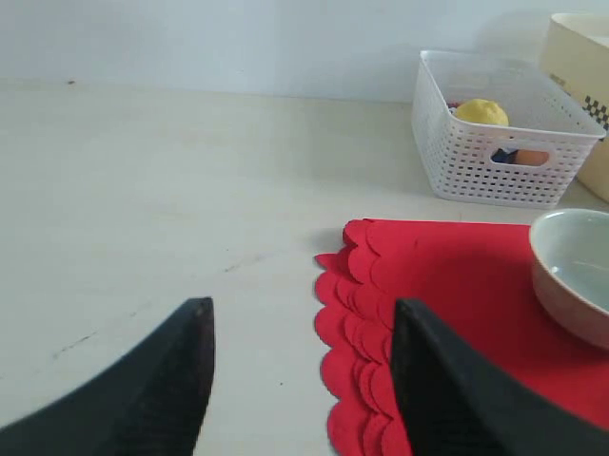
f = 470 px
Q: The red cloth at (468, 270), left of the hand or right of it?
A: right
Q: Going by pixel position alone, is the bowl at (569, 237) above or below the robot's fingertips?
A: above
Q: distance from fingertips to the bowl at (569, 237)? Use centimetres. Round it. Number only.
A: 34
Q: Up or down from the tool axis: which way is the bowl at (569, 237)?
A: down
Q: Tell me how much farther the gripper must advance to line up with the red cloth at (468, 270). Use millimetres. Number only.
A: 247
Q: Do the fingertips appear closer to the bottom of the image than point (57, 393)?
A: no
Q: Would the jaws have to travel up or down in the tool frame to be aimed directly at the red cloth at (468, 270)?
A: down
